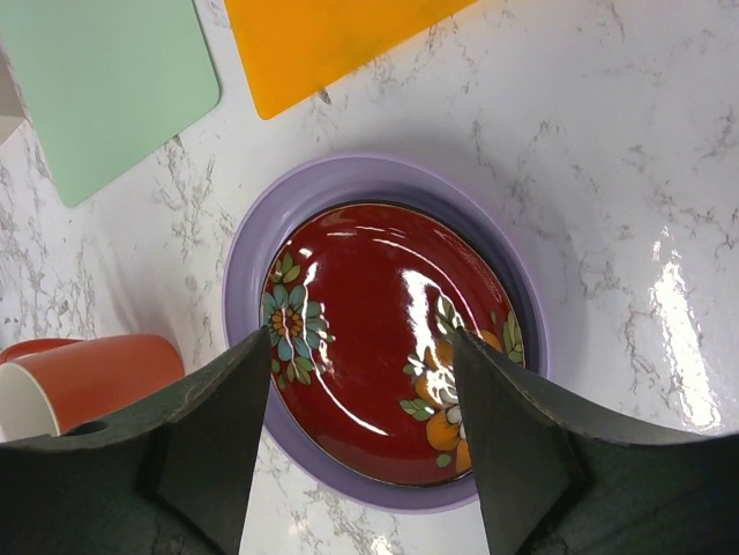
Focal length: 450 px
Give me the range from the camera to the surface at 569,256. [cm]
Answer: 21
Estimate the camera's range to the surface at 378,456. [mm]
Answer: 258
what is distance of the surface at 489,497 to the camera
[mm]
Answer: 107
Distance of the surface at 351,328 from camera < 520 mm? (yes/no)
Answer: yes
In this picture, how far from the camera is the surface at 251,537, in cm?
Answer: 36
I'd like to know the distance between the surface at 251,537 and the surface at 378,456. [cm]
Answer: 18
